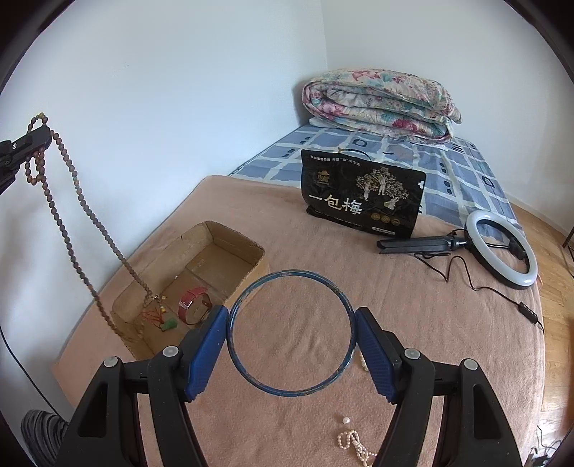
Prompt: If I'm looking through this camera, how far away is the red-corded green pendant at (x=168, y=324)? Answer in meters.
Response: Depth: 0.316 metres.

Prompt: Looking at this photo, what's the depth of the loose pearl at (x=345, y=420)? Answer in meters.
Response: That's 0.209 metres.

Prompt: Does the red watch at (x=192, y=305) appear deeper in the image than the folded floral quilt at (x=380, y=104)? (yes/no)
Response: No

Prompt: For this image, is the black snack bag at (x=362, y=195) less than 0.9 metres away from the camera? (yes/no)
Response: Yes

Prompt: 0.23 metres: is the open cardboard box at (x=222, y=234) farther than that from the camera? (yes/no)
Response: Yes

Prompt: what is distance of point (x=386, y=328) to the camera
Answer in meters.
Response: Approximately 0.292 metres.

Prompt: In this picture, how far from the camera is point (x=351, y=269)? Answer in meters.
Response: 0.374 metres.

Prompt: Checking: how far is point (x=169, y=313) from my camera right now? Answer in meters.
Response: About 0.335 metres from the camera.

